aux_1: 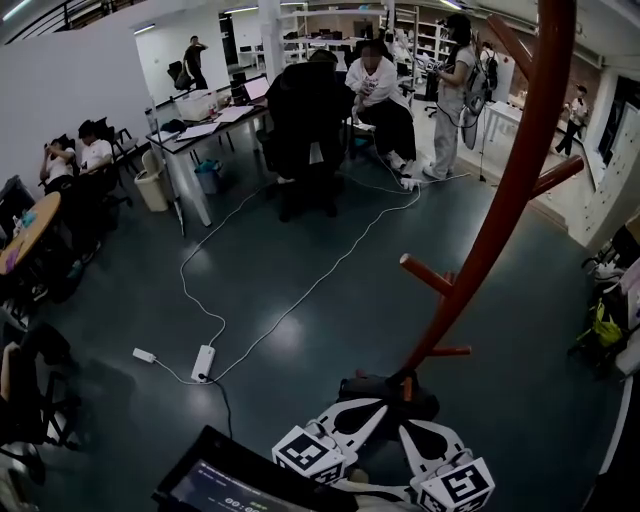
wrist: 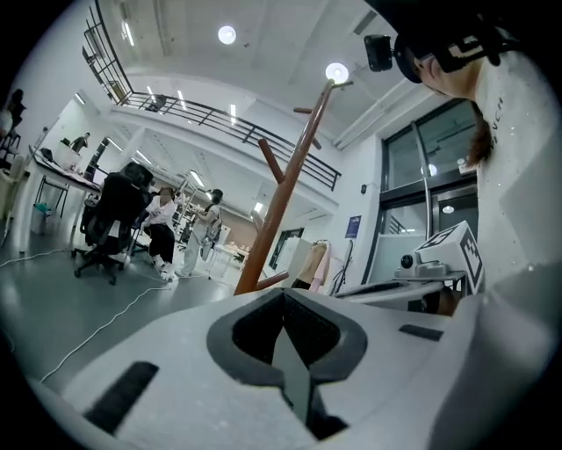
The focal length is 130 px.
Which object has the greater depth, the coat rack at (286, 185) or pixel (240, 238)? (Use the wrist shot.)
Pixel (240, 238)
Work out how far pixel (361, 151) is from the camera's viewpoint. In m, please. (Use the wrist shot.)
~2.56 metres
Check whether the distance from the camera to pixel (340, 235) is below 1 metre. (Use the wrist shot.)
No
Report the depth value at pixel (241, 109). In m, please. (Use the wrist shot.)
~2.81 metres
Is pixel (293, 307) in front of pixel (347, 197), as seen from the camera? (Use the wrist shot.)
Yes
